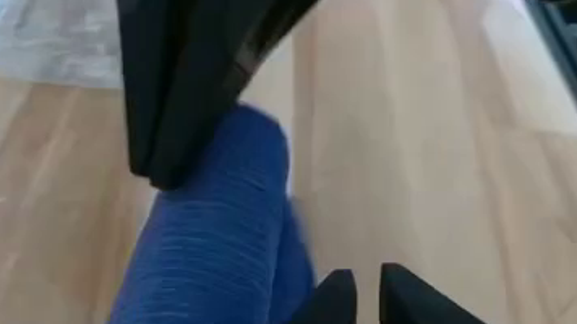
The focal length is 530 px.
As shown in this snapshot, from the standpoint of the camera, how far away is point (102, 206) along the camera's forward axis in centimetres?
17.7

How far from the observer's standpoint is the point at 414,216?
19.0 cm

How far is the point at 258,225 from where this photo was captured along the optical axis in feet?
0.433

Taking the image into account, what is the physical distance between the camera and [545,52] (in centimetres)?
27.9

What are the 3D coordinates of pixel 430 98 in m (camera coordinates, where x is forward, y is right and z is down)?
(0.240, 0.065, -0.029)

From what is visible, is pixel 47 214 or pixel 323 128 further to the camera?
pixel 323 128

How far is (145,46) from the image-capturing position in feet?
0.406

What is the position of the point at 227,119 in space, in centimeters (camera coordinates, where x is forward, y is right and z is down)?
(14.7, -1.6, -1.2)

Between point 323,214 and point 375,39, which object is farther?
point 375,39

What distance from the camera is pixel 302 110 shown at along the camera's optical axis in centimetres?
22.2

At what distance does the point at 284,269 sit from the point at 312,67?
0.121 m

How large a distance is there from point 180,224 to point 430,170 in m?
0.116

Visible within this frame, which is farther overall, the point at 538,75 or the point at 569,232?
the point at 538,75

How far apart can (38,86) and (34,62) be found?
0.015 m

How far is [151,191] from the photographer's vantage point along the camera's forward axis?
0.601 ft

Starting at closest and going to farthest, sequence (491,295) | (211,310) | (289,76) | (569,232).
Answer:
(211,310) < (491,295) < (569,232) < (289,76)

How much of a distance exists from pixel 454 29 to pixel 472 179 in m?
0.109

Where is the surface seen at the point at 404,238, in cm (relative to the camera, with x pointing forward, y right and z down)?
(18.2, 4.1, 2.7)

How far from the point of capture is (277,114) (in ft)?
0.716

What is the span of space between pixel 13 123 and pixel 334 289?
0.156 meters

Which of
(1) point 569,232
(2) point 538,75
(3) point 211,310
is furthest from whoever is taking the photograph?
(2) point 538,75

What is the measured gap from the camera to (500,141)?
225mm
